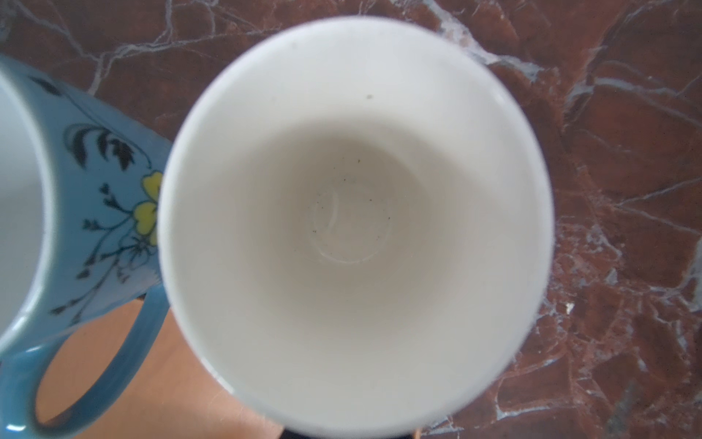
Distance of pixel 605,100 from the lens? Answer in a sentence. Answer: Pixel 605,100 appears at a camera distance of 14.5 centimeters.
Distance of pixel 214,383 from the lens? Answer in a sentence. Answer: Pixel 214,383 appears at a camera distance of 16.3 centimeters.
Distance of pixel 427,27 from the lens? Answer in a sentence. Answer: Pixel 427,27 appears at a camera distance of 15.1 centimeters.
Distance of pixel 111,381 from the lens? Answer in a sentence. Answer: Pixel 111,381 appears at a camera distance of 10.8 centimeters.
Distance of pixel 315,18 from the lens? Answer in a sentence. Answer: Pixel 315,18 appears at a camera distance of 15.5 centimeters.
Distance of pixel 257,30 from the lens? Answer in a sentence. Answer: Pixel 257,30 appears at a camera distance of 15.8 centimeters.
